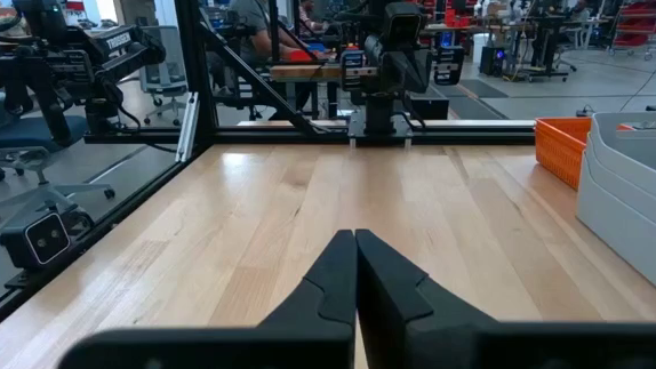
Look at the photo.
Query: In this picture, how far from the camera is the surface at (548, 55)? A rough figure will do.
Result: 4.57 m
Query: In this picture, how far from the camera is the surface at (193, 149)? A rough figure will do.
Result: 0.78 m
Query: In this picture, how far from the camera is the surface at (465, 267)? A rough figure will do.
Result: 0.38 m
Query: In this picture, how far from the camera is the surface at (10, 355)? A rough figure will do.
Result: 0.28 m
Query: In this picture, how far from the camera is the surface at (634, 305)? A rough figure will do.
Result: 0.32 m
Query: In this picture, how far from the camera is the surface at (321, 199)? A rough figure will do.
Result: 0.53 m
